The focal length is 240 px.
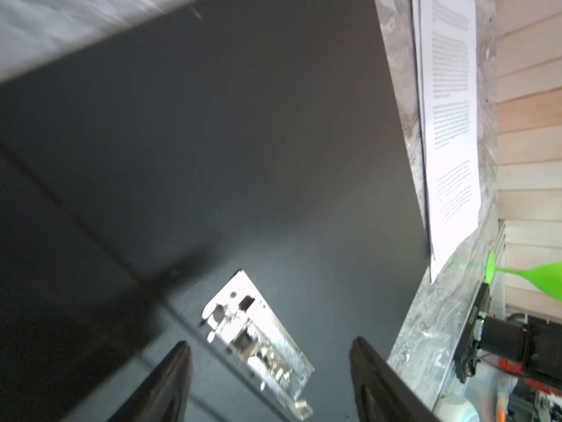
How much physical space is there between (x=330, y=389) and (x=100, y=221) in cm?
19.3

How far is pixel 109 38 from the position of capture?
0.085 metres

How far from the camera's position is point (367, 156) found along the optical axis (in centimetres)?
20.1

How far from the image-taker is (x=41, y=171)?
0.074 meters

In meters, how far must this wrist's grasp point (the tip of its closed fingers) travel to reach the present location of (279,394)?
0.079

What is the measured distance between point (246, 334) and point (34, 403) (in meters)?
0.084

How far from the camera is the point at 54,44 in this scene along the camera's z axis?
0.076 meters

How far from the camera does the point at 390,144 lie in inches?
8.87

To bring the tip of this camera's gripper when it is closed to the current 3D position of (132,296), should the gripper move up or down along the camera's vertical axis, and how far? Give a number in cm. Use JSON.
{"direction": "up", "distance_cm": 2.1}

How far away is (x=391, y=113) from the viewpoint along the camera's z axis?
0.731 feet

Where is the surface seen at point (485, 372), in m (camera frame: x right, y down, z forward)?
(0.499, 0.369, 0.590)

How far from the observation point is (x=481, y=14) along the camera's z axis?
0.390 metres

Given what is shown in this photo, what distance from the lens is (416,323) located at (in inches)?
11.58

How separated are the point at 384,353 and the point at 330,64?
25.0 centimetres

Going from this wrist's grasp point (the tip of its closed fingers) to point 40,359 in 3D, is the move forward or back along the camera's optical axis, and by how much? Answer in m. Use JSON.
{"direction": "back", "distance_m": 0.017}

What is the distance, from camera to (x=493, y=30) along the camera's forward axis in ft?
1.462

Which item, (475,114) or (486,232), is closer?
(475,114)

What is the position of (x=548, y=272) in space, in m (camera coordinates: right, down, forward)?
(0.523, 0.113, 0.486)

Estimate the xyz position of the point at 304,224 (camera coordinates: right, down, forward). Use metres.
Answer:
(0.015, 0.009, 0.156)

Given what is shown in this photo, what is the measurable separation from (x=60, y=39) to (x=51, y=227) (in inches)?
2.32

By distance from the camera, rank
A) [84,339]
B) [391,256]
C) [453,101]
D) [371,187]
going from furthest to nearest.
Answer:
[453,101] → [391,256] → [371,187] → [84,339]

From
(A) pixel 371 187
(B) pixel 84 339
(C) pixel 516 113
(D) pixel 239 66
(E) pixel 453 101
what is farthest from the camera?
(C) pixel 516 113

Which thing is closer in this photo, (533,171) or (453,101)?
(453,101)

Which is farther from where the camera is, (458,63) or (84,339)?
(458,63)

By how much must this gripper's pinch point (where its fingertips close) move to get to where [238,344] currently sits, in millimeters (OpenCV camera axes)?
(-18, 14, 33)

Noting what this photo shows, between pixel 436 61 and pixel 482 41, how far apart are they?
215 mm

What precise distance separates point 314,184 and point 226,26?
94mm
